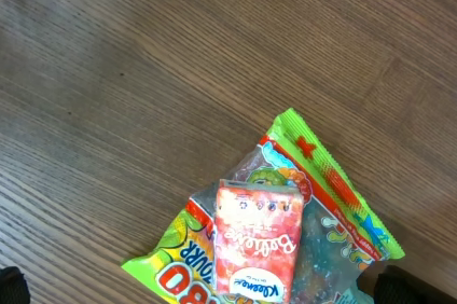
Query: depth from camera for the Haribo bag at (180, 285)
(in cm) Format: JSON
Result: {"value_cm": 24.2}
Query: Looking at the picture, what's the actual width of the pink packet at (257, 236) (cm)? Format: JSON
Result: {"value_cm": 5.1}
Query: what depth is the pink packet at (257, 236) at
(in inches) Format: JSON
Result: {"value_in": 8.3}
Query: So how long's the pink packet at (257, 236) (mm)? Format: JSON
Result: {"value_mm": 72}
